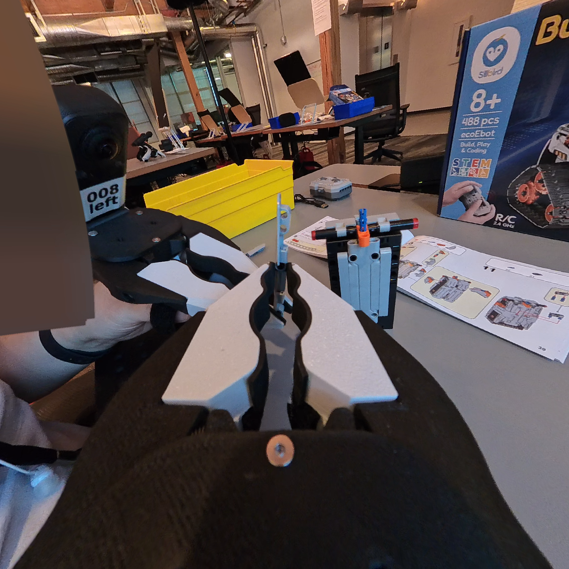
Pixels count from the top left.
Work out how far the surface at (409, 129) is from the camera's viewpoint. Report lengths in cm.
Roughly 489.6 cm.

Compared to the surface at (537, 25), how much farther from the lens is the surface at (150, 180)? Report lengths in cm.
Roughly 121.2 cm.

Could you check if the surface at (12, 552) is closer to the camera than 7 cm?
No.

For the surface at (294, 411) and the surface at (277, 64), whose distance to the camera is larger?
The surface at (277, 64).

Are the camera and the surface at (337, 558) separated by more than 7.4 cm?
No.

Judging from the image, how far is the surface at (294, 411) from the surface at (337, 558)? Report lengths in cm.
Roughly 16.4 cm.

